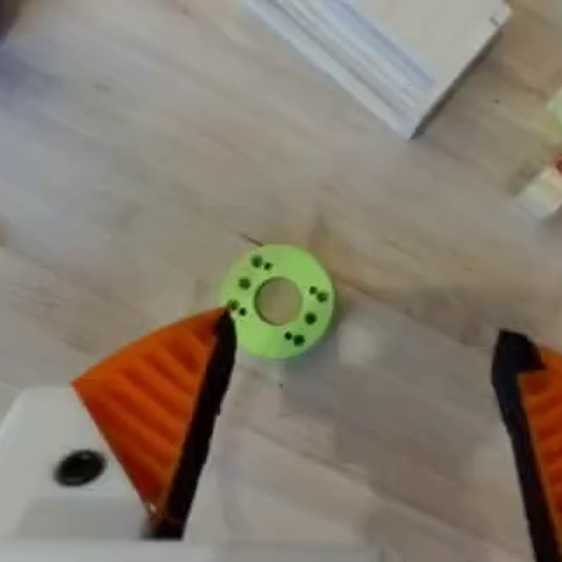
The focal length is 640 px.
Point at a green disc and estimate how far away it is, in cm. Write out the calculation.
Position in the image: (278, 264)
Edge pixels: (257, 248), (301, 350)
Size in the image = √((301 − 257)² + (350 − 248)²) = 111 px
Real size ≈ 8.7 cm
Depth = focal length × real size ÷ size in the image = 640 × 8.7 ÷ 111 = 50.2 cm
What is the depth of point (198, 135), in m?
0.512
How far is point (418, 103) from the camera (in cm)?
47.3
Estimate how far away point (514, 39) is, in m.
0.533
